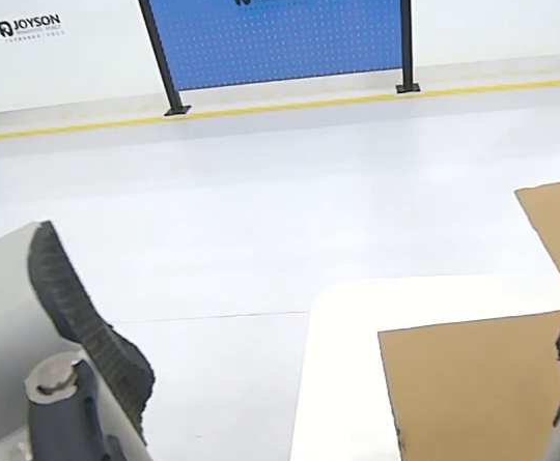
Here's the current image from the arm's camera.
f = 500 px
Q1. farther from camera: pixel (94,115) or pixel (487,105)?
1) pixel (487,105) 2) pixel (94,115)
A1. 2

Q2. In terms of depth, which comes first from the camera: pixel (336,419) or pixel (316,172)?
1) pixel (336,419) 2) pixel (316,172)
A2. 1

Q3. Is pixel (89,127) more than 4 metres from where the picture was taken?
1) No 2) Yes
A3. 1

